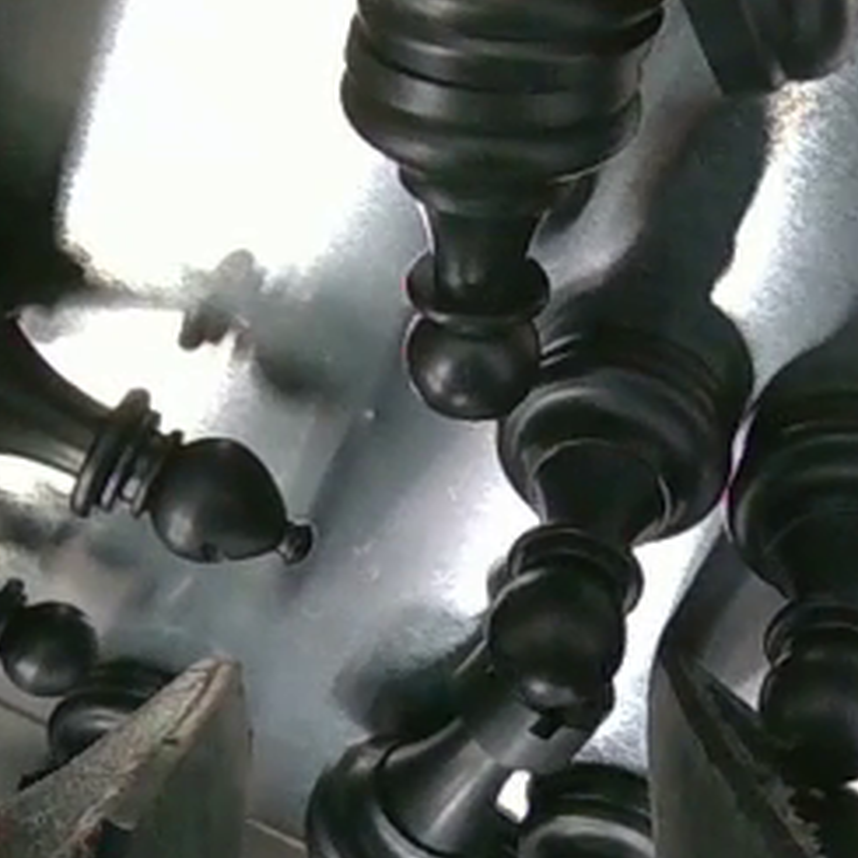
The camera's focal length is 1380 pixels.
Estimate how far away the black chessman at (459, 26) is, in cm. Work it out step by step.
Real span ≈ 1.9 cm
Edges: (356, 18), (649, 42)
Span in pixels = √((649 - 356)² + (42 - 18)²) = 294 px
Depth = focal length × real span / span in pixels = 1380 × 1.9 / 294 = 8.9 cm
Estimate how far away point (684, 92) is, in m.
0.11
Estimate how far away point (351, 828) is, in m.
0.14
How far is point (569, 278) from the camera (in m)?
0.12
